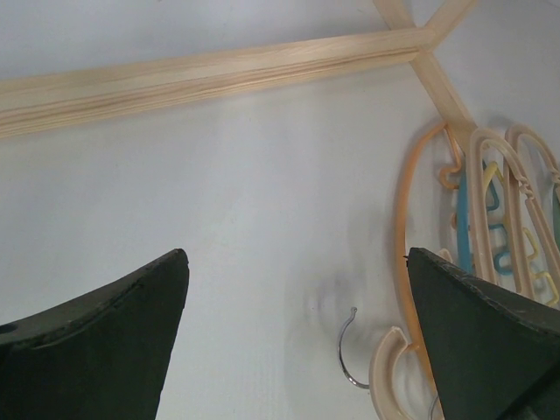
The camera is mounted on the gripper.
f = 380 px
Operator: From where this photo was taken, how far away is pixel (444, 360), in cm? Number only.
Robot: 11.0
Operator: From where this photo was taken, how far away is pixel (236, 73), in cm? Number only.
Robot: 31.2
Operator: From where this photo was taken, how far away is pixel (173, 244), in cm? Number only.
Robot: 27.5
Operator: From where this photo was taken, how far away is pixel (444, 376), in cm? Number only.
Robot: 11.0
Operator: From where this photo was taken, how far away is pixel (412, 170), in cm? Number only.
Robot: 36.7
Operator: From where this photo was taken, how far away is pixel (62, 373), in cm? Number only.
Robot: 7.4
